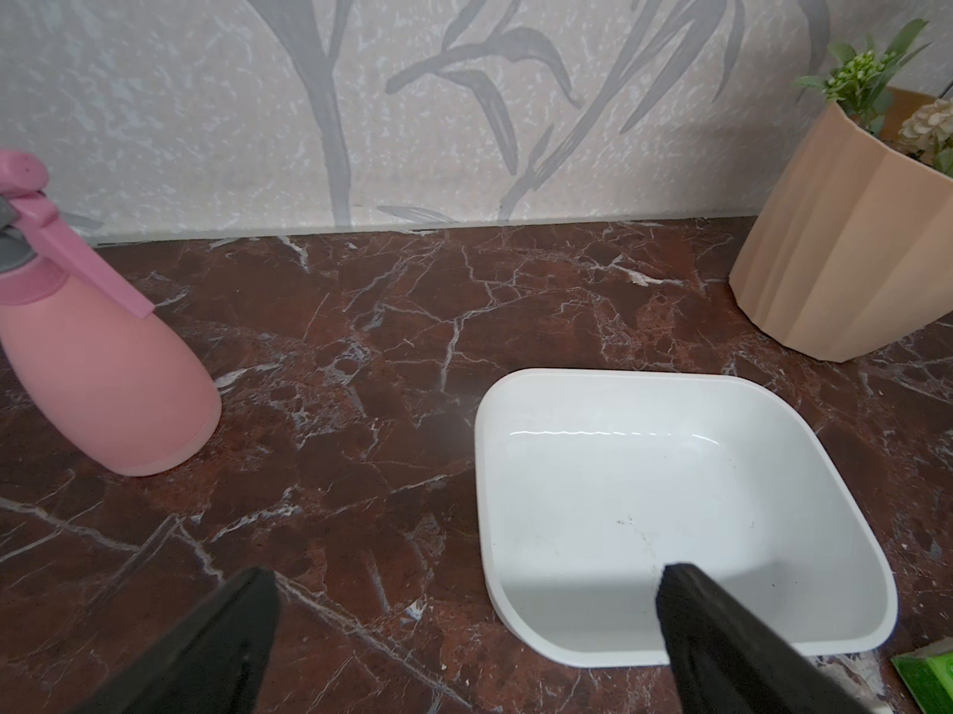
Operator: Align with the green packet @ [930, 668]: left or right?
A. right B. left
Robot: A
Operator: What's the depth of the green packet @ [930, 668] in this frame?
A. 94.6 cm B. 185.8 cm C. 24.6 cm D. 48.2 cm
Robot: C
